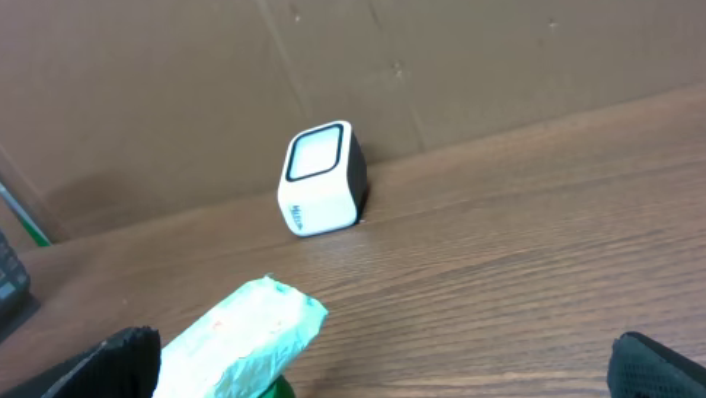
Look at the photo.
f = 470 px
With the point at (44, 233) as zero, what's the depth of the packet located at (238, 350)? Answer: Close to -754 millimeters.
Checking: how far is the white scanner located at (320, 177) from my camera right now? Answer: 533 millimeters.
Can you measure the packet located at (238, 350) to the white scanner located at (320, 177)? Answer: Looks like 311 millimeters.
